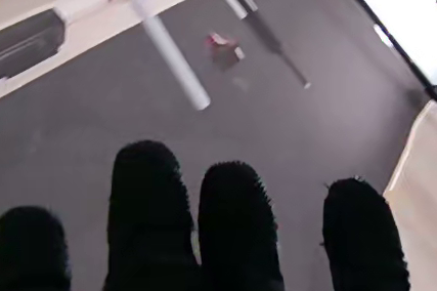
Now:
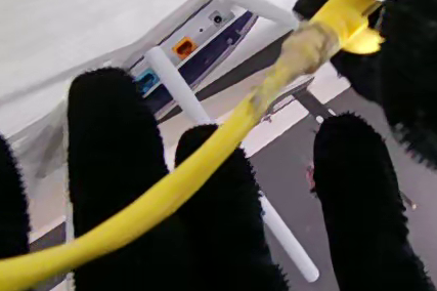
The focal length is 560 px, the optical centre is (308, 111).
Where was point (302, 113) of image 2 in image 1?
out of view
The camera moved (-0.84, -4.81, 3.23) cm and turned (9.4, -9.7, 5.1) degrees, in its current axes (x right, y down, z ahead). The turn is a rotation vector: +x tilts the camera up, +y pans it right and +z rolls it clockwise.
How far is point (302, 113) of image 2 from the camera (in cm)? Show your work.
In image 1: out of view, so can't triangulate
Depth by eye ≈ 87.1 cm
